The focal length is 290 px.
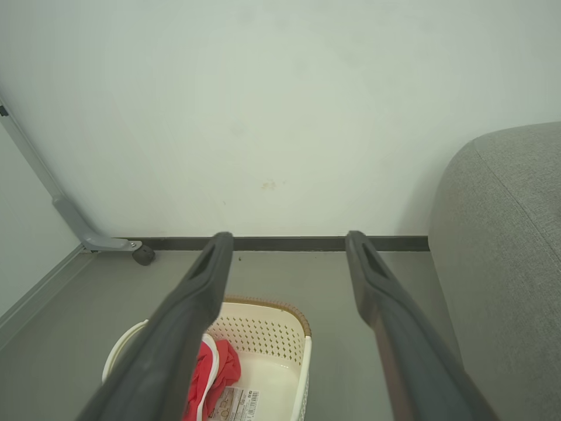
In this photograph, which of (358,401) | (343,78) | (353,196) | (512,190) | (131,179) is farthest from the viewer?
(131,179)

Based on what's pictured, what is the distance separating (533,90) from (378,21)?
27.1cm

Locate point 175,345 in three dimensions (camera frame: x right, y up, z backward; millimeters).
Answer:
(-25, -32, -67)

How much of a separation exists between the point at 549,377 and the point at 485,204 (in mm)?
204

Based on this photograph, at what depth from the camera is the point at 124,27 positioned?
0.571 metres

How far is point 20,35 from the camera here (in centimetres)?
63.1

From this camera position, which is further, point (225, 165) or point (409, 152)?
point (225, 165)

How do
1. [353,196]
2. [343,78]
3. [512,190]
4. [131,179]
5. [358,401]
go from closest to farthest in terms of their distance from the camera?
[512,190] < [358,401] < [343,78] < [353,196] < [131,179]

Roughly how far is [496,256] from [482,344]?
102 millimetres

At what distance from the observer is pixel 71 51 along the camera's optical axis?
0.624 meters

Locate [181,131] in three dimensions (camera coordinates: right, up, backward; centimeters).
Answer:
(-21.6, 17.3, -66.3)

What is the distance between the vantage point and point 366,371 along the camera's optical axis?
0.474 metres

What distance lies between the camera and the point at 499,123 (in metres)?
0.476

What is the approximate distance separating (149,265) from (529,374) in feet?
2.889

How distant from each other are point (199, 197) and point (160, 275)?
25.5cm

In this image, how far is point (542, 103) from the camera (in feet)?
1.445

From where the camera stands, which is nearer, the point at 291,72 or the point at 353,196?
the point at 291,72

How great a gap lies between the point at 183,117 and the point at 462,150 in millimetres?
547

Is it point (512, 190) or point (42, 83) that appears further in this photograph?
point (42, 83)

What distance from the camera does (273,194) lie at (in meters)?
0.694

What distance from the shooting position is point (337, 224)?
0.695 meters

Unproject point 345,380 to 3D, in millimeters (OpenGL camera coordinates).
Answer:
(113, -297, -469)

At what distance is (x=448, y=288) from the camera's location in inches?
16.42
